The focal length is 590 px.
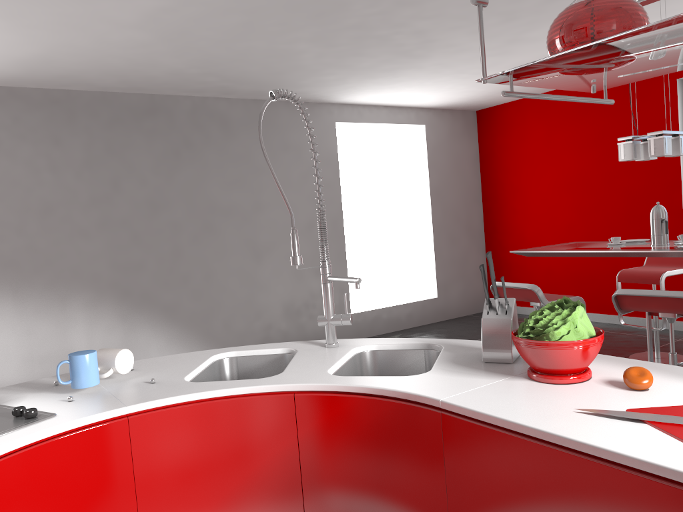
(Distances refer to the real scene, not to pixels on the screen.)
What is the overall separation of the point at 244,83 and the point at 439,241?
3211 millimetres

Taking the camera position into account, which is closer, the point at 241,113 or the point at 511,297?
the point at 511,297

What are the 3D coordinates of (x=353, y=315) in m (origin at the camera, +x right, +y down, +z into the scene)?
(0.13, 0.65, 6.54)

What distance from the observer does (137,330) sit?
17.2 feet

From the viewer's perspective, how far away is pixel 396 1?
3500 mm

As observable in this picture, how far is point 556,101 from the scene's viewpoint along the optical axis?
21.8 feet

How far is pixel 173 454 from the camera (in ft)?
5.43

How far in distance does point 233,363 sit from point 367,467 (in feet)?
2.52

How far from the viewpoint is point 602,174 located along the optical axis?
20.6ft

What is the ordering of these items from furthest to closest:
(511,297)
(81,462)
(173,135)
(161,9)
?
1. (173,135)
2. (511,297)
3. (161,9)
4. (81,462)

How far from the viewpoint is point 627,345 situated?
5.36 m

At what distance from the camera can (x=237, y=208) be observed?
227 inches

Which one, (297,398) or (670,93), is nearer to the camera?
(297,398)

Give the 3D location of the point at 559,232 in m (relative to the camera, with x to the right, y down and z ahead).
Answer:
(2.50, -0.27, 6.78)

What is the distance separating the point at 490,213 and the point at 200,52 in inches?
180

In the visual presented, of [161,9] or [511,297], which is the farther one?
[511,297]

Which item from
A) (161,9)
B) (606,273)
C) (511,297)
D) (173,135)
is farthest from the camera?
(606,273)

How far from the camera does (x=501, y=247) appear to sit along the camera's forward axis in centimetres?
750

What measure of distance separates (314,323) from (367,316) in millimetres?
693

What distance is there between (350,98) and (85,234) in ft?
9.66

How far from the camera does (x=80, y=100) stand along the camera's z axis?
496 centimetres

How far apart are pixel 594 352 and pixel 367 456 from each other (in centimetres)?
66

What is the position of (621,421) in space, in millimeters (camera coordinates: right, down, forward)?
(570, 336, 1204)
